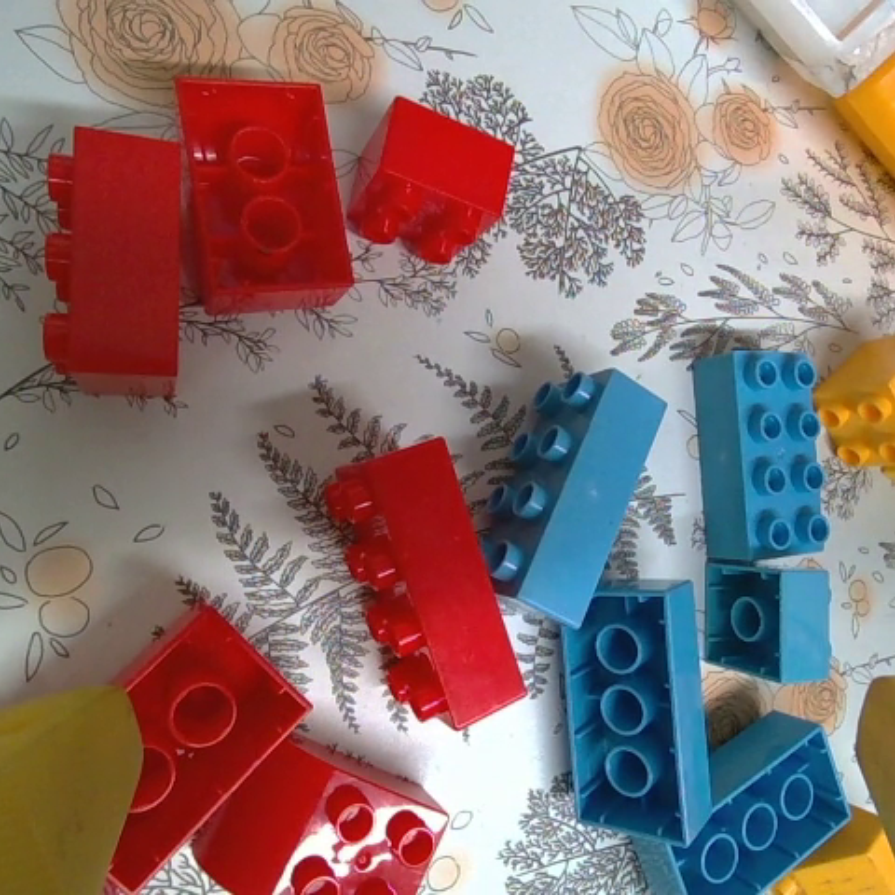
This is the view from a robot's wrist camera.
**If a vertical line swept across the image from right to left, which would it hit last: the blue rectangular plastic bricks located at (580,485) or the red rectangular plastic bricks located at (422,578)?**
the red rectangular plastic bricks

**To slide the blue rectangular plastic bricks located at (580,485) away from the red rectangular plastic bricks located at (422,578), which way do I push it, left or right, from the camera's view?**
right

